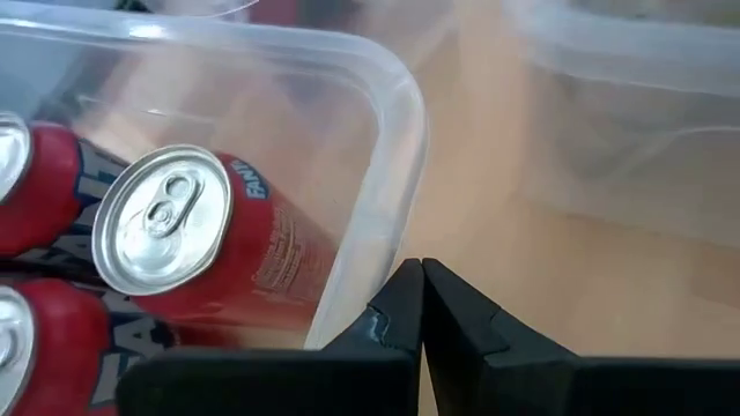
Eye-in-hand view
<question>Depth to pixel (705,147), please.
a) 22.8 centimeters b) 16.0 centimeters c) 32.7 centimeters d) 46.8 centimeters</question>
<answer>a</answer>
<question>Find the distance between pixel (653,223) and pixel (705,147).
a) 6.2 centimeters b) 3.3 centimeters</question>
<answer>a</answer>
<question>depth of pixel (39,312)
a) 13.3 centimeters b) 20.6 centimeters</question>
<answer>a</answer>
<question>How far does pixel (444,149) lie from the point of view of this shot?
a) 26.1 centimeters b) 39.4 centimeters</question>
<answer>a</answer>
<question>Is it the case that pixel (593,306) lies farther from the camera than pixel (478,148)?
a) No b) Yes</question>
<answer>a</answer>
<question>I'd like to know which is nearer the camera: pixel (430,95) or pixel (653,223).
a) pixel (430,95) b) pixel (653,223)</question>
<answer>b</answer>
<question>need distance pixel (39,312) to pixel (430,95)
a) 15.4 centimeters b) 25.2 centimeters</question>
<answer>b</answer>
